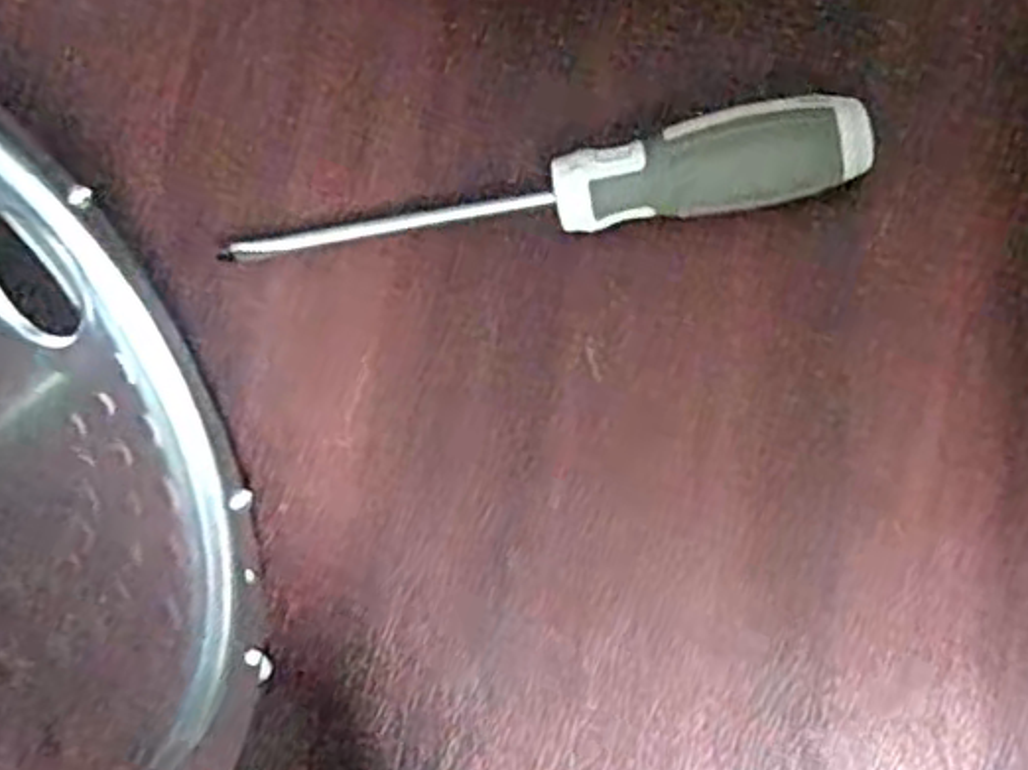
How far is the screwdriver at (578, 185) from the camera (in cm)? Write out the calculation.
Edges: (223, 247), (876, 136)
True size across the line of sight: about 18.9 cm
Size in pixels = sqrt((876 - 223)^2 + (247 - 136)^2) = 662 px
Focal length: about 1160 px
Distance = focal length * true size / size in pixels = 1160 * 18.9 / 662 = 33.1 cm
